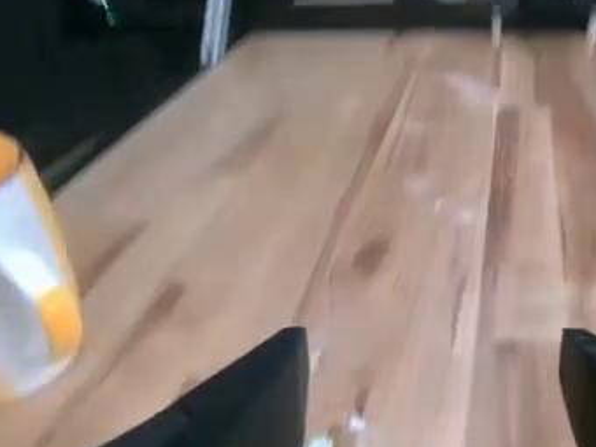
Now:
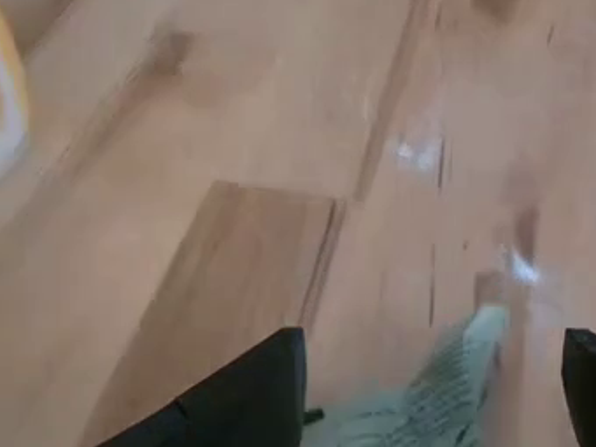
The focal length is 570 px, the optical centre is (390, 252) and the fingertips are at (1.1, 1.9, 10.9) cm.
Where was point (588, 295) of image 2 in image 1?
[388, 437]
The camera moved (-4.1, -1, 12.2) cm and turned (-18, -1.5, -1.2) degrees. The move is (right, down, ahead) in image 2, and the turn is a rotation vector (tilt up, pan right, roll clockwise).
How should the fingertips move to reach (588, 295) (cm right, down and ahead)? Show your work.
In image 1: (388, 437)
Lens distortion: small
Without the rotation = (388, 437) rotated by (18, 1.5, 1.2) degrees = (401, 252)
Disparity in x = 401 - 588 = -187 px
Pixels from centre = 401 - 390 = 11 px
Depth = (focal length × move right - pixels from centre × move ahead) / disparity = (570 × (-4.1) - 11 × 12.2) / (-187) = (-2337 - 134.2) / (-187) = -2471.2 / (-187) = 13.2 cm
Right of the camera = (x - centre x) × depth / focal length = (588 - 390) × 13.2 / 570 = 4.6 cm
Down from the camera = (y - centre y) × depth / focal length = (295 - 252) × 13.2 / 570 = 1.0 cm
Offset = (right, down, depth) - fingertips = (4.6, 1.0, 13.2) - (1.1, 1.9, 10.9) = (3.5, -0.9, 2.3) cm
If I closed now, would that point be between the fingertips? no
